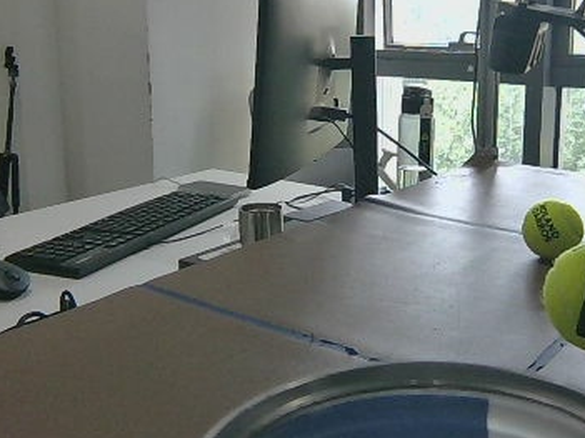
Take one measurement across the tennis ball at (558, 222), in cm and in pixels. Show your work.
True size ≈ 6.5 cm
Edges: (527, 242), (577, 211)
Size in pixels = √((577 - 527)² + (242 - 211)²) = 59 px
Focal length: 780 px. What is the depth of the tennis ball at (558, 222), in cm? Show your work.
Distance = focal length · true size / size in pixels = 780 · 6.5 / 59 = 85.9 cm
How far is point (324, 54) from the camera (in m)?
1.280
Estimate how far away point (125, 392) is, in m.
0.571
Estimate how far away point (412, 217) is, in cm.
105.4
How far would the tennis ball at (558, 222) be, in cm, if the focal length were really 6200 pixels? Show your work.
Distance = focal length · true size / size in pixels = 6200 · 6.5 / 59 = 683.1 cm
